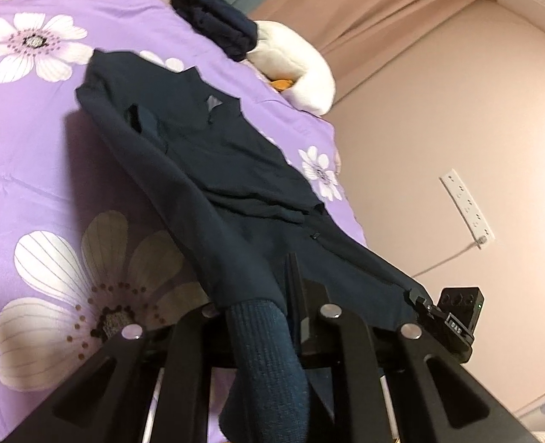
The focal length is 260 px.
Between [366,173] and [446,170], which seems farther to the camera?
[366,173]

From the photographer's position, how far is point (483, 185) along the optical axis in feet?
3.167

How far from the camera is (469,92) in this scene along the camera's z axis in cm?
106.7

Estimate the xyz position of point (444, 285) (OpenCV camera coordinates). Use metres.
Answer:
(0.792, 0.317, 1.005)

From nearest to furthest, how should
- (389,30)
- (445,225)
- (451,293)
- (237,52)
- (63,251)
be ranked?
1. (63,251)
2. (451,293)
3. (237,52)
4. (445,225)
5. (389,30)

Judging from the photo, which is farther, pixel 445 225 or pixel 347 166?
pixel 347 166

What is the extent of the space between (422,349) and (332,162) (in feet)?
3.494

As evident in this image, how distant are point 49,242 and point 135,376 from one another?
21.7cm

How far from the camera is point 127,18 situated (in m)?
0.433

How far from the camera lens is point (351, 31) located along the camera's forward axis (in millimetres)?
1260

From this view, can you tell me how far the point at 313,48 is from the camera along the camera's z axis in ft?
2.929

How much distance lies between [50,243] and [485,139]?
1.604 m

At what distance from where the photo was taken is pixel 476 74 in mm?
1037

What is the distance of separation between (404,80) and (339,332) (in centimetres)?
183.8

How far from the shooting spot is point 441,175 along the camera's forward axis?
1133mm

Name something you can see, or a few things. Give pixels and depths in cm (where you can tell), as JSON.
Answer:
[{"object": "socket strip", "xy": [468, 206], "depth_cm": 99.9}, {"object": "folded dark garment", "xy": [214, 19], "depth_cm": 56.5}, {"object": "white plush toy", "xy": [295, 63], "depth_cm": 83.6}, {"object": "purple flowered bedspread", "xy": [5, 162]}, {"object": "large dark navy jacket", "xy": [202, 162]}]

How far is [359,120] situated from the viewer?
1569 mm

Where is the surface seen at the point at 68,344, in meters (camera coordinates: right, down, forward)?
(-0.173, 0.112, 0.156)
